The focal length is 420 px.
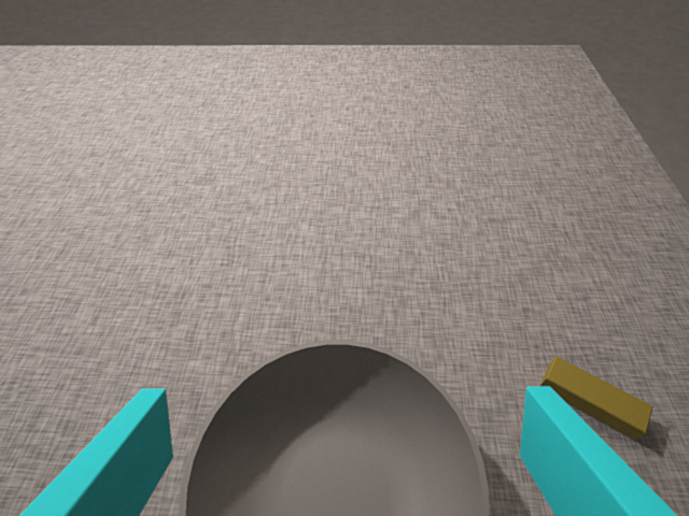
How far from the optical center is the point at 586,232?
34.3cm

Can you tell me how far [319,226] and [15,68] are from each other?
0.506 m

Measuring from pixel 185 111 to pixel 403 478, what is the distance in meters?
0.432

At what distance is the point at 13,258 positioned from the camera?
13.39 inches

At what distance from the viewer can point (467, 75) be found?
51.2 cm

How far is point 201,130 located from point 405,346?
1.056 feet

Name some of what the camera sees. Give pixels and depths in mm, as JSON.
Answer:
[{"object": "bowl", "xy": [335, 441], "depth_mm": 240}, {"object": "block", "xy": [598, 398], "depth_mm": 243}]

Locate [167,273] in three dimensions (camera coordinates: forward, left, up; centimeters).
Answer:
(32.6, 13.7, -1.2)

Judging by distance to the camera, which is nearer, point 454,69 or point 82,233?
point 82,233

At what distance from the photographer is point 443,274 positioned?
31.9 cm

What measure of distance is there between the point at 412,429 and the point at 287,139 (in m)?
0.312

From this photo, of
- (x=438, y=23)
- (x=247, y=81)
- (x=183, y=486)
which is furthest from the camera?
(x=438, y=23)

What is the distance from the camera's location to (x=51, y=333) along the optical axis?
29.4 cm

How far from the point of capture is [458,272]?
1.050 feet

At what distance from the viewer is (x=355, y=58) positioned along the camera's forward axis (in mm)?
547

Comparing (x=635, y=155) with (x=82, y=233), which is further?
(x=635, y=155)

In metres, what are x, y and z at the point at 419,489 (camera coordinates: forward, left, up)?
(0.220, -0.039, -0.121)

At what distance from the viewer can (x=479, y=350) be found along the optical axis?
0.278 meters
